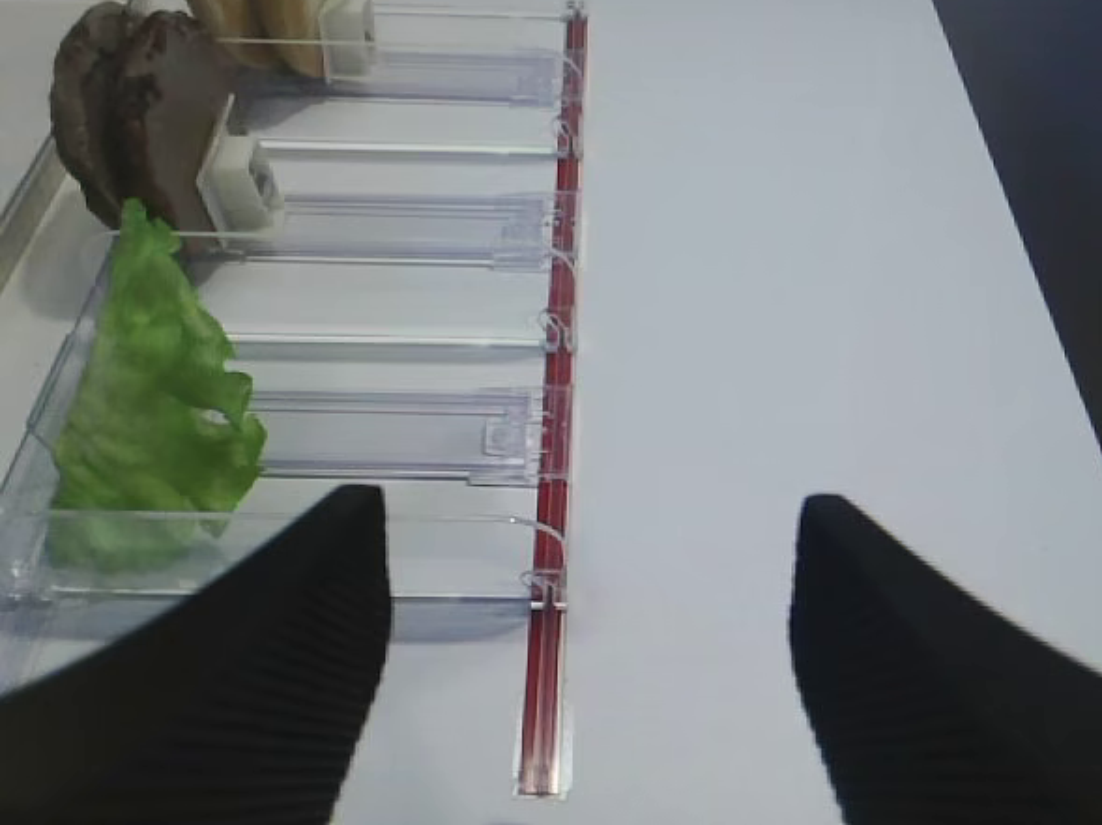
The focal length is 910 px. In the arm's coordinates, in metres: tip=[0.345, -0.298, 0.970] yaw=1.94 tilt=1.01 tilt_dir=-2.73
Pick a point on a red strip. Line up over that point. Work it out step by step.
Red strip: pixel (547, 627)
Spot straight below the gripper: (635, 796)
Offset right in the picture: about -0.027 m
Offset up in the picture: about 0.049 m
Picture right, in the arm's axes = (cos(yaw), sin(yaw)) = (cos(1.94), sin(1.94)) = (-0.361, 0.933)
Picture up, in the arm's axes = (-sin(yaw), cos(yaw)) = (-0.933, -0.361)
Move = offset right * picture right + offset up * picture up = -0.027 * (-0.361, 0.933) + 0.049 * (-0.933, -0.361) = (-0.036, -0.043) m
Goal = tip + move = (0.345, -0.298) + (-0.036, -0.043) = (0.309, -0.341) m
Distance to move = sqrt((-0.036)^2 + (-0.043)^2) = 0.056 m
Lined up to begin with (within 0.02 m)? 0.056 >= 0.02, so no
